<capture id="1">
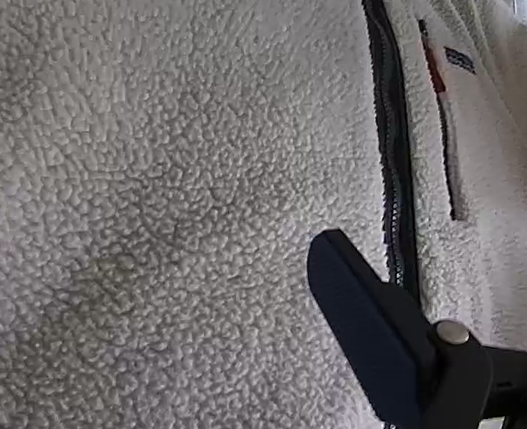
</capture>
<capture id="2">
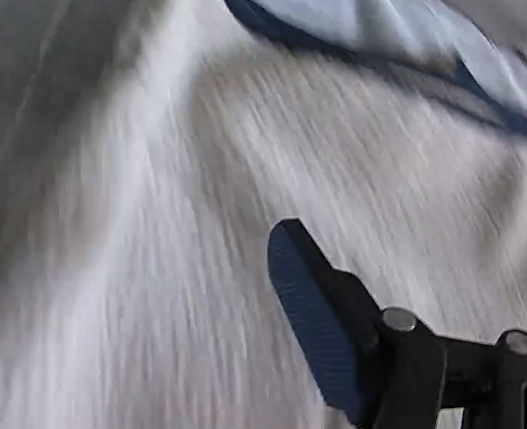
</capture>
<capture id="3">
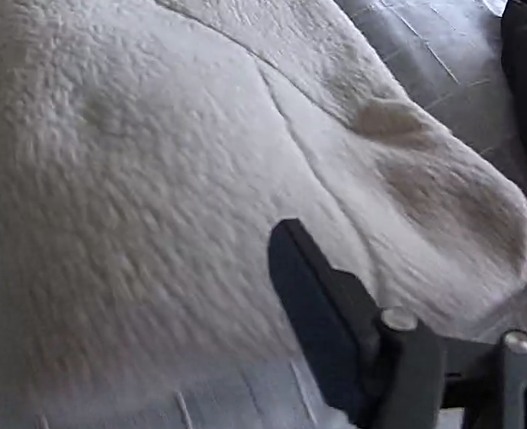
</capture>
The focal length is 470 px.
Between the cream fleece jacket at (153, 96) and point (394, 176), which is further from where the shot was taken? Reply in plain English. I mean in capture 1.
Of point (394, 176) and the cream fleece jacket at (153, 96), the one farther from the camera is point (394, 176).
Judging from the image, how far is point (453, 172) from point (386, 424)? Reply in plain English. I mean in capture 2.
A straight line from point (453, 172) to point (386, 424) would be 0.212 m long.
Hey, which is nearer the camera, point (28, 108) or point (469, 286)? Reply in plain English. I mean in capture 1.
Point (28, 108) and point (469, 286) differ in depth, and the closer of them is point (28, 108).
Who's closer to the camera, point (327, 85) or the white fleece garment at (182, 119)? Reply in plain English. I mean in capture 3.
Between point (327, 85) and the white fleece garment at (182, 119), the one more in the foreground is the white fleece garment at (182, 119).
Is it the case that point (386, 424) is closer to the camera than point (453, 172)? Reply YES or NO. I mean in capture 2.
YES
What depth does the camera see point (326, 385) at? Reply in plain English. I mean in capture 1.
Point (326, 385) has a depth from the camera of 0.205 m.
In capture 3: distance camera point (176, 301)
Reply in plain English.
The z-distance from the camera to point (176, 301) is 0.143 m.
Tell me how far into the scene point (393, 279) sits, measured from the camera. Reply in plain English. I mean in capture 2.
In camera coordinates, point (393, 279) has a depth of 0.220 m.
